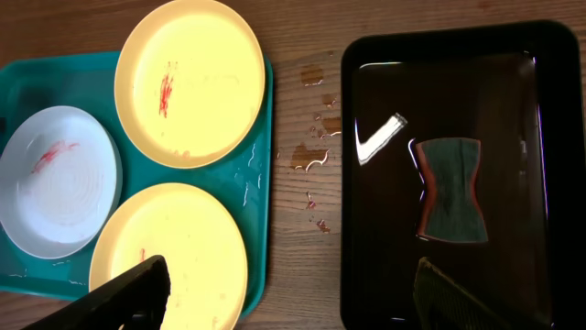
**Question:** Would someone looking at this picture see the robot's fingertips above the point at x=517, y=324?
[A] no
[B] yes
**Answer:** B

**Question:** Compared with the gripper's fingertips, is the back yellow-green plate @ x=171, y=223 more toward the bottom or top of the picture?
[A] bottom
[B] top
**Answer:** B

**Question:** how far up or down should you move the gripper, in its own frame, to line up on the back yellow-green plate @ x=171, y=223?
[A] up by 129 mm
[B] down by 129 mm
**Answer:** B

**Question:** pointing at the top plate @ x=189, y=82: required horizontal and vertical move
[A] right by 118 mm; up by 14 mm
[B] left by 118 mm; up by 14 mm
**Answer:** B

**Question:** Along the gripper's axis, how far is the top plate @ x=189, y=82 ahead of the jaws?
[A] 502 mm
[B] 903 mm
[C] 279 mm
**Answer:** C

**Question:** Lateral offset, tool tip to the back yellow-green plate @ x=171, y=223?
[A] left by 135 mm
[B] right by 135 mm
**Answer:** A

